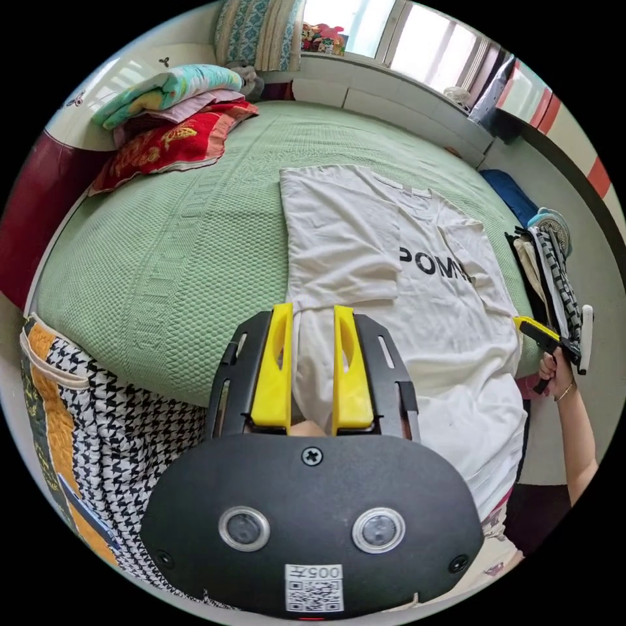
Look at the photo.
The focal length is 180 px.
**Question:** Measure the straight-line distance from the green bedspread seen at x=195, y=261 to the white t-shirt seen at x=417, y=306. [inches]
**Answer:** approx. 13.7 in

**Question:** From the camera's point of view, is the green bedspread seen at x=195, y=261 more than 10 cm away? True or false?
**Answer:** true

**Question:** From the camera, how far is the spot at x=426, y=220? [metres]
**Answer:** approx. 0.344 m

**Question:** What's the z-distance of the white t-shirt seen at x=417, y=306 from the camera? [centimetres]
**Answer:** approx. 26.9 cm

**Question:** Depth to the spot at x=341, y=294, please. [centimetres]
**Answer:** approx. 24.5 cm

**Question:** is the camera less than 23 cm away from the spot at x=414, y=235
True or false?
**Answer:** false

